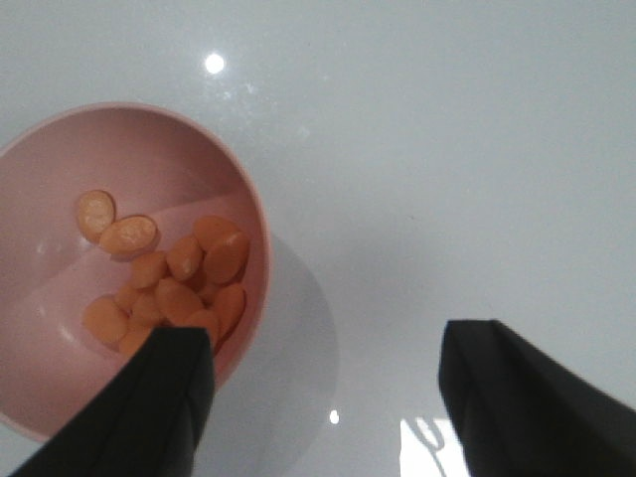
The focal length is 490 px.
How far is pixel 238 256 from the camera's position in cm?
23.7

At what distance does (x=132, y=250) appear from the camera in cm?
24.8

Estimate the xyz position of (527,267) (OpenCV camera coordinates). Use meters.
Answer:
(0.105, 0.020, 0.243)

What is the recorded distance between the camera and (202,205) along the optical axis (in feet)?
0.82

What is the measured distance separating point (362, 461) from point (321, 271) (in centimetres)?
9.2

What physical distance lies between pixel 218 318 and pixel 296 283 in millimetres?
44

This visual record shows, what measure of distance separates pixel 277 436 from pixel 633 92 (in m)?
0.25

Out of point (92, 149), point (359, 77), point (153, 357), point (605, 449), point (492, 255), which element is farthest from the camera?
point (359, 77)

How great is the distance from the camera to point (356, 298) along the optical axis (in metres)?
0.25

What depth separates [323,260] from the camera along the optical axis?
0.25 metres

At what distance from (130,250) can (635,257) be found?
0.25m

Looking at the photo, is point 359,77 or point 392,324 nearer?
point 392,324

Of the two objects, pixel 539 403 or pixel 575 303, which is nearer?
pixel 539 403

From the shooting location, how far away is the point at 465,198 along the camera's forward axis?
0.824 ft

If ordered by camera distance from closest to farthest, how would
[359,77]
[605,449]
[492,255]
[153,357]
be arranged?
[605,449] < [153,357] < [492,255] < [359,77]

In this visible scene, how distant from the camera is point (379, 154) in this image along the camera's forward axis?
25.9 cm

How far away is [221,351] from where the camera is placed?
21.6 cm

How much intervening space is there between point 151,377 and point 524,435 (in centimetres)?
6.4

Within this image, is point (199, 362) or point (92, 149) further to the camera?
point (92, 149)

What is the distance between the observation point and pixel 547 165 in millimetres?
251

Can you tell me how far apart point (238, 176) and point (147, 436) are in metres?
0.15

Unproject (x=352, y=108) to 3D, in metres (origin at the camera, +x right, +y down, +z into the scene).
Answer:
(0.020, -0.064, 0.264)

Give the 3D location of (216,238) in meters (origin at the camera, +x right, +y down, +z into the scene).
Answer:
(-0.049, 0.006, 0.243)
